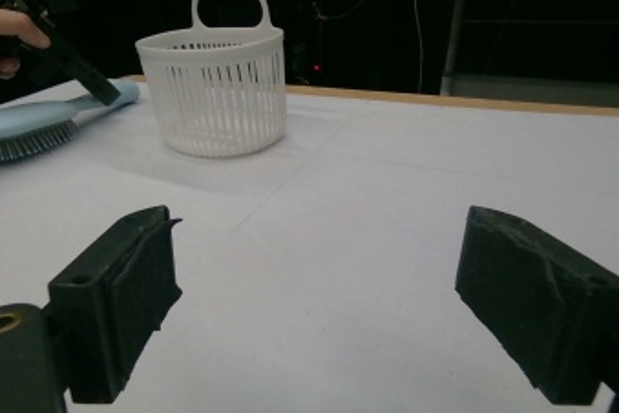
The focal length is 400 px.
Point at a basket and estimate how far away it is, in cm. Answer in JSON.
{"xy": [212, 68], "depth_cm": 30.4}
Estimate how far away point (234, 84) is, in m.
0.314
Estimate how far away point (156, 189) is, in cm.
32.0
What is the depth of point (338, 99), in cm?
47.0
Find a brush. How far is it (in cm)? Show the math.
Location: (11, 132)
Endpoints: (44, 103), (54, 146)
Size in pixels = sqrt((54 - 44)**2 + (146 - 103)**2) = 44 px
Actual size ~ 4.3 cm
Depth = focal length * actual size / size in pixels = 400 * 4.3 / 44 = 39.1 cm
